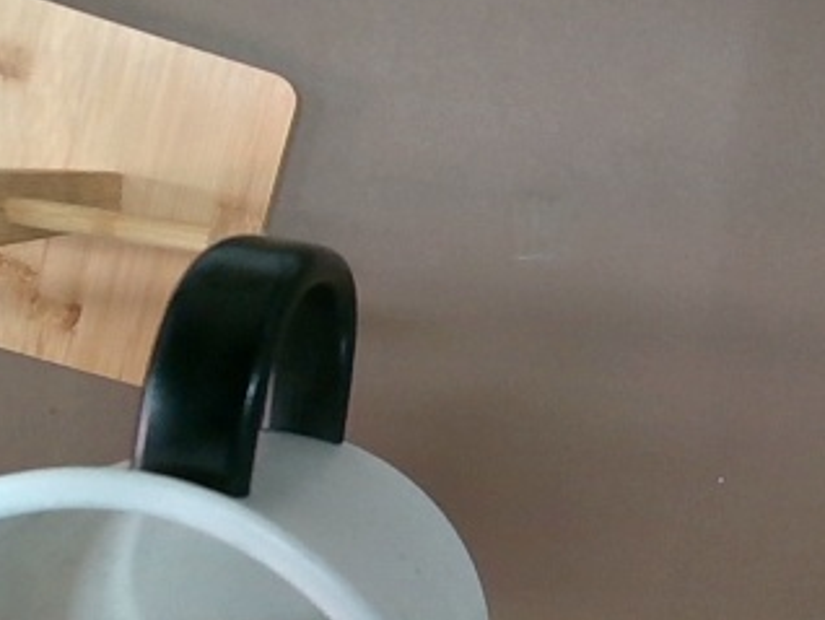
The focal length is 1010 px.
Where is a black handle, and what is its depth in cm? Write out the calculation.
Location: (263, 312)
Endpoints: (231, 493), (270, 239)
Apparent size = √((270 - 231)² + (493 - 239)²) = 257 px
Actual size ≈ 3.9 cm
Depth = focal length × actual size / apparent size = 1010 × 3.9 / 257 = 15.3 cm
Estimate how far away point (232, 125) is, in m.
0.46
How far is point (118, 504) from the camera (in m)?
0.13
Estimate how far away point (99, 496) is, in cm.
12.9
